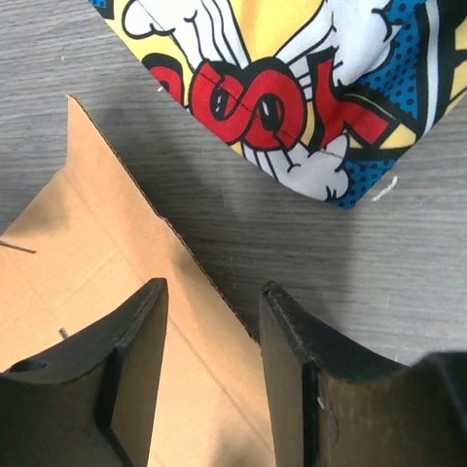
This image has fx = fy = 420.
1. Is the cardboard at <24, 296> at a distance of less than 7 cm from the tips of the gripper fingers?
Nope
